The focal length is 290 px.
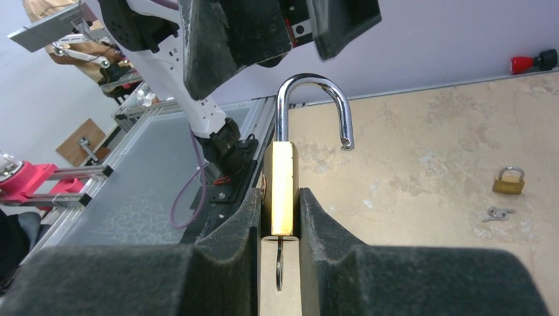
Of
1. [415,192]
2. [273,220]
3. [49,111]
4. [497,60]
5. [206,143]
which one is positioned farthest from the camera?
[49,111]

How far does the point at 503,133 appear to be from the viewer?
533 mm

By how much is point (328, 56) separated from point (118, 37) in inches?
17.39

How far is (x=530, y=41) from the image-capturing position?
2.030 ft

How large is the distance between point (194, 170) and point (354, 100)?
0.46m

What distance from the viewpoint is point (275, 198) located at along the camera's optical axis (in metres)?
0.12

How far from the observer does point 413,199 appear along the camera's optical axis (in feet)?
1.65

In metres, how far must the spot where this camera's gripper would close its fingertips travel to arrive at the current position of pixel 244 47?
0.12

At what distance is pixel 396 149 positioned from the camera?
0.59 meters

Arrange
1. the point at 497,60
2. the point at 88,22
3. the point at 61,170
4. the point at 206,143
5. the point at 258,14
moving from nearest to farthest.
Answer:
the point at 258,14 < the point at 206,143 < the point at 497,60 < the point at 61,170 < the point at 88,22

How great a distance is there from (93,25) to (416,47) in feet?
4.26

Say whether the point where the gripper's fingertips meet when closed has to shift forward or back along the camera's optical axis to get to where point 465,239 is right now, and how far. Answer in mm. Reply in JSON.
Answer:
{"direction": "forward", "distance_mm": 280}

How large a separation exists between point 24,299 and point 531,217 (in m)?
0.56

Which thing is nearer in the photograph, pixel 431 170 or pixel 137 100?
pixel 431 170

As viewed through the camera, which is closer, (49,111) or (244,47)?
(244,47)

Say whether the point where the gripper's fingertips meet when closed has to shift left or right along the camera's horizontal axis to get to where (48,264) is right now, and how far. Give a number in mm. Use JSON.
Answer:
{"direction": "left", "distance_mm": 27}

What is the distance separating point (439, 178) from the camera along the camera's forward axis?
0.51 meters

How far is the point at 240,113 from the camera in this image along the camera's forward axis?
886 mm

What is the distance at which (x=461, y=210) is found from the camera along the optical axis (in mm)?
461

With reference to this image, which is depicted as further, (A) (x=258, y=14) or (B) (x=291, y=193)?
(A) (x=258, y=14)

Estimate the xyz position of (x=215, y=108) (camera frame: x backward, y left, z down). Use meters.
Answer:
(-0.575, 0.140, -0.109)

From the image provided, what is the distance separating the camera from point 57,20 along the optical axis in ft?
3.71

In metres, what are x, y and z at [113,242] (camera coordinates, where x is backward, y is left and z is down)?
(-0.678, 0.409, 0.191)

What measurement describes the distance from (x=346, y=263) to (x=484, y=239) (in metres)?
0.49

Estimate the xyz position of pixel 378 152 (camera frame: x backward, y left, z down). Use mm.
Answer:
(-604, -197, -22)

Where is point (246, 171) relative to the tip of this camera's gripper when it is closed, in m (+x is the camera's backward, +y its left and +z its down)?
(-0.529, 0.090, 0.006)

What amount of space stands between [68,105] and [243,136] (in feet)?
8.78
